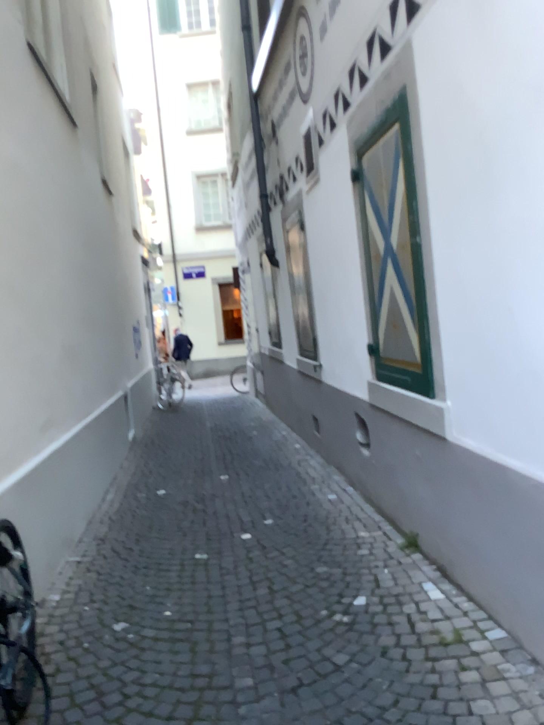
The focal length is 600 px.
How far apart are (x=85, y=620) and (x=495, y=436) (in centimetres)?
211

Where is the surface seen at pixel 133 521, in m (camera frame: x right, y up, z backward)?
(-1.01, -1.22, -4.42)

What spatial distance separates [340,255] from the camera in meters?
4.46

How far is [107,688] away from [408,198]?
254cm

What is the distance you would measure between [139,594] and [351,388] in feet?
6.57

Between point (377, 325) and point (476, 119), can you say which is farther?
point (377, 325)

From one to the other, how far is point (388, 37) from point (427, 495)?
2.32m

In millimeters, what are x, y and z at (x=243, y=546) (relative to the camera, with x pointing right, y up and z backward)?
(-169, -1203, -3766)

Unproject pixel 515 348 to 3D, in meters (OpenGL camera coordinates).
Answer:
(0.87, 0.02, -2.14)

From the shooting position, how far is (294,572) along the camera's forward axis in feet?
10.8

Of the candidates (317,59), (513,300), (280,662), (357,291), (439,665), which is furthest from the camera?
(317,59)

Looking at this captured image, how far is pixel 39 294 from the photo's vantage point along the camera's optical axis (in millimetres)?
3828

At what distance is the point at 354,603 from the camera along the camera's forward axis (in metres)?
2.85

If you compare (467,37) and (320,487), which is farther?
(320,487)

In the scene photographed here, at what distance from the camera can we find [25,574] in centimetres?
191

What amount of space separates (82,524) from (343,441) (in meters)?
2.10

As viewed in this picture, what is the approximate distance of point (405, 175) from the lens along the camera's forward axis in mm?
2975

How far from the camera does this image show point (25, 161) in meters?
3.72

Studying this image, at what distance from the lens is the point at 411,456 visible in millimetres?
3404

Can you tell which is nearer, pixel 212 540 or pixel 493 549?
pixel 493 549

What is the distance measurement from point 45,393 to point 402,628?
2.47 m

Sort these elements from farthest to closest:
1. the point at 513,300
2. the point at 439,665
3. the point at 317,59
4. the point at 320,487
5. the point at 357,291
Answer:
the point at 320,487 → the point at 317,59 → the point at 357,291 → the point at 439,665 → the point at 513,300

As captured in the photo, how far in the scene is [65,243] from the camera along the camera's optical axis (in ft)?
15.4
